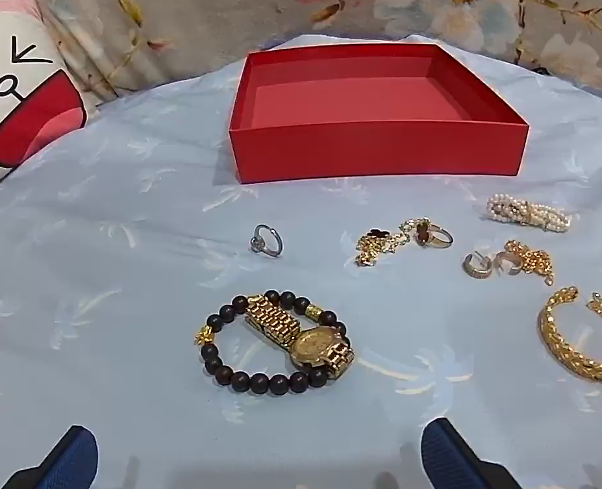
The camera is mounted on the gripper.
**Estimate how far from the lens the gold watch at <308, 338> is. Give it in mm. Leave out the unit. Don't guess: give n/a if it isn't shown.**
169

